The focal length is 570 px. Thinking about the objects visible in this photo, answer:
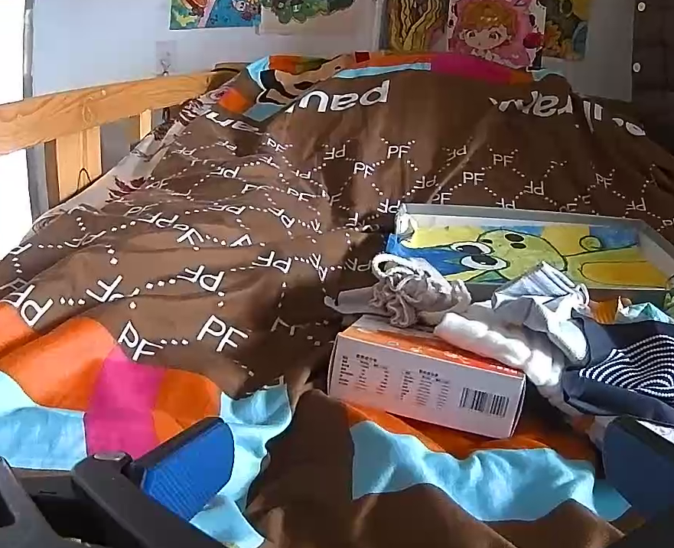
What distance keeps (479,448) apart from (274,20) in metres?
1.28

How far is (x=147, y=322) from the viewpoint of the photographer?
379 mm

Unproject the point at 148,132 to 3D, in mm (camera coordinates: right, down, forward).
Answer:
(-329, -241, 929)

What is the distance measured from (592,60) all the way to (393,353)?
1257 mm

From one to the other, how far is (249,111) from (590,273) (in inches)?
29.66

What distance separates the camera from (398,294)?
1.374 ft

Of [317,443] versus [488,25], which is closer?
[317,443]

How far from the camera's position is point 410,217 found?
0.76 meters

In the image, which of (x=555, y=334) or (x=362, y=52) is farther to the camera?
(x=362, y=52)

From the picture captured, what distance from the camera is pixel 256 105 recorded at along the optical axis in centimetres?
113.8

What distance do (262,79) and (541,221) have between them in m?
0.72

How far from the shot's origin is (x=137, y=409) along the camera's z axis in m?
0.31

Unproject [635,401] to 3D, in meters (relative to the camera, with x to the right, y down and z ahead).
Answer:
(0.188, 0.082, 0.323)

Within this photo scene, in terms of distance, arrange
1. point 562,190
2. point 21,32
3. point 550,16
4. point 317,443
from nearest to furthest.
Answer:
point 317,443
point 562,190
point 550,16
point 21,32

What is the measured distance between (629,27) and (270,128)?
1005 mm

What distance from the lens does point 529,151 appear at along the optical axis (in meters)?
0.88

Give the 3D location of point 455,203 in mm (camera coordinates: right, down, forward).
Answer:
(169, -102, 807)

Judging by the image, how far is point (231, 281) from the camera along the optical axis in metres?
0.46

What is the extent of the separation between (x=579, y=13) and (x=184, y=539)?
1.51 meters

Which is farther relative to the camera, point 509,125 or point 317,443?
point 509,125

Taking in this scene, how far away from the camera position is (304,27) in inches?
53.05

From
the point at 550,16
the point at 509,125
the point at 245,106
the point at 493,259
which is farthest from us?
the point at 550,16

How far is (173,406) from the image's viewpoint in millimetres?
336
